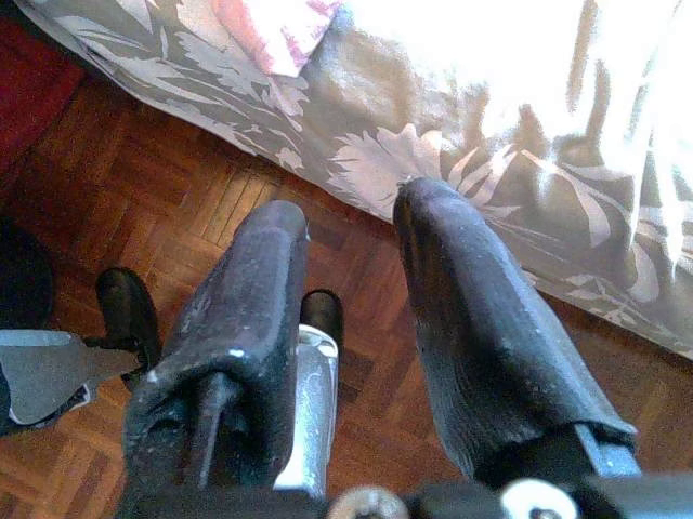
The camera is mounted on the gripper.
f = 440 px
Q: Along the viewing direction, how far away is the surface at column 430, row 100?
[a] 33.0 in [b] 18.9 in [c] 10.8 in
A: c
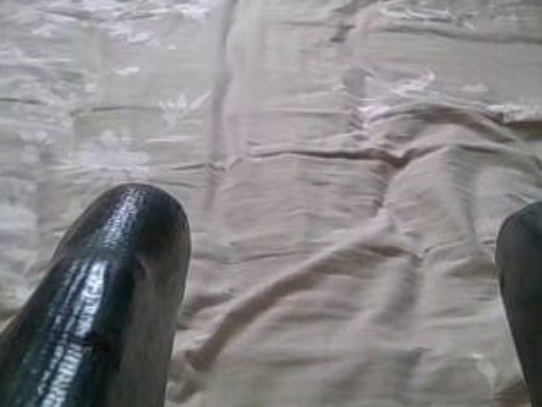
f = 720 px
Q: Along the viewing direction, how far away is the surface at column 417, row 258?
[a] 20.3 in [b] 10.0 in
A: a
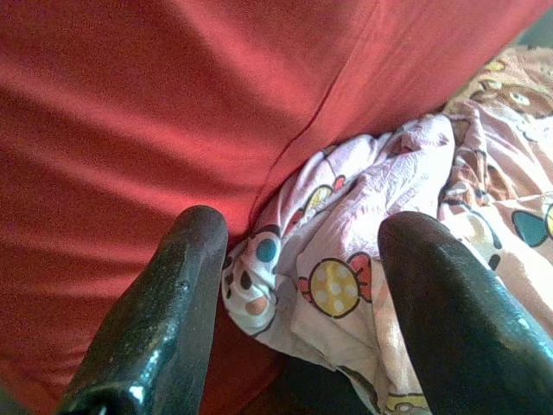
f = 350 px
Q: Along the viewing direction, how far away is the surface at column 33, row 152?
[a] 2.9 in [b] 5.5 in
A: b
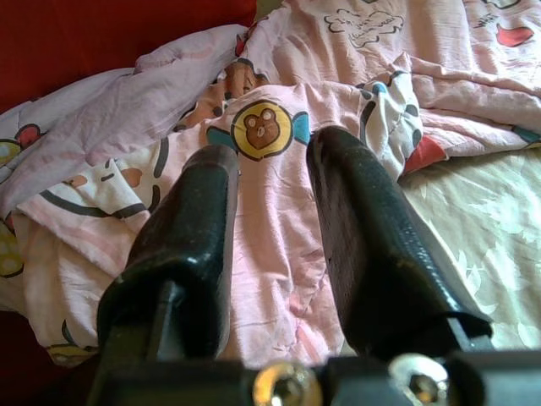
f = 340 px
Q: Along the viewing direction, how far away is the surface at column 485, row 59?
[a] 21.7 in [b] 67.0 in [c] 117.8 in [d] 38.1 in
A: a
